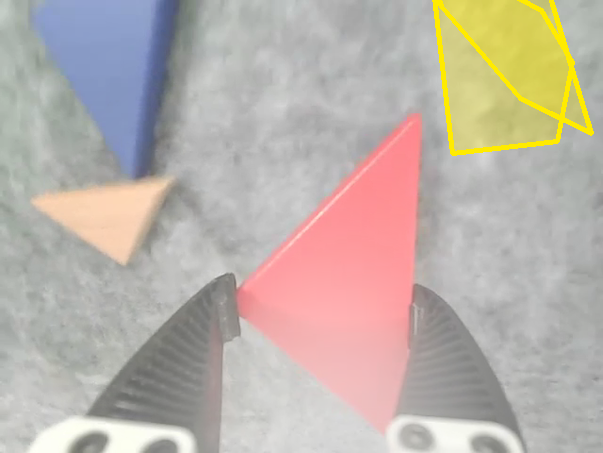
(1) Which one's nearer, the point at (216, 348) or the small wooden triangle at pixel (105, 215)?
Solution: The point at (216, 348).
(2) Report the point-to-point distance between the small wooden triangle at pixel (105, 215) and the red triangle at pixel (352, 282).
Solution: 77 mm.
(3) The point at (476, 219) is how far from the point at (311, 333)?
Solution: 58 mm.
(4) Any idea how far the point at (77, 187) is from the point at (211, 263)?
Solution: 49 mm.
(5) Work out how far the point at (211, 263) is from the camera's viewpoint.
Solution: 144 mm.
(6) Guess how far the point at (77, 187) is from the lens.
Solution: 137 mm.
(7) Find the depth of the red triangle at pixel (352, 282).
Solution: 120 mm.
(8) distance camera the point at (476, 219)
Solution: 123 mm.
